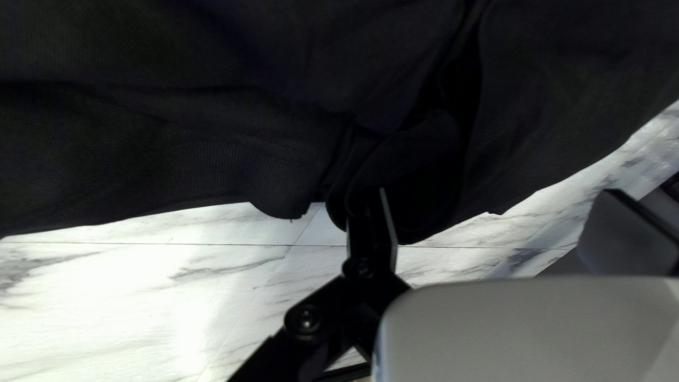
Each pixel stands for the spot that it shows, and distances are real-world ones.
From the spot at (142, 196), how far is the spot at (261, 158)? About 4.7 centimetres.
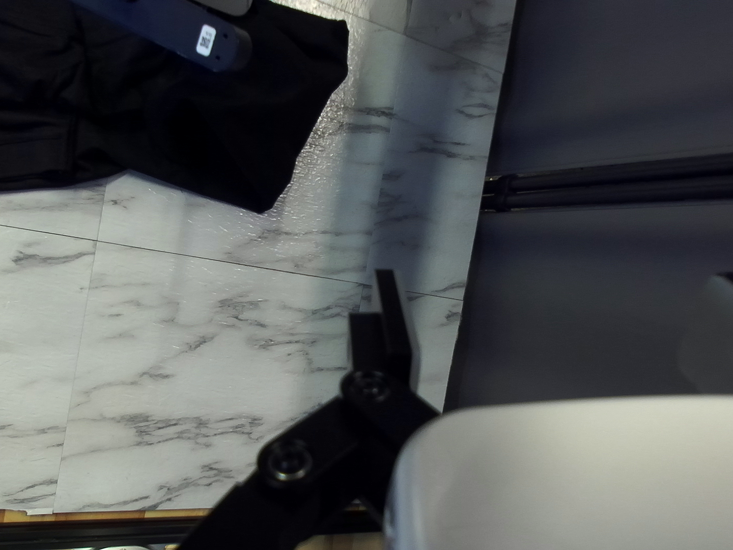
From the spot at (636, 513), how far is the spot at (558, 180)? About 65.1 centimetres.
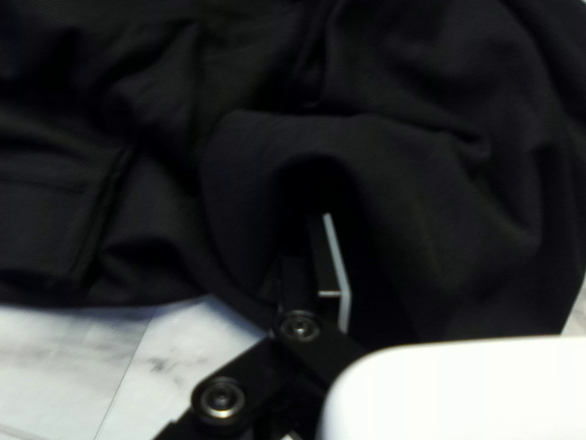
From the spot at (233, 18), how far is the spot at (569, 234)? About 17.9 centimetres.
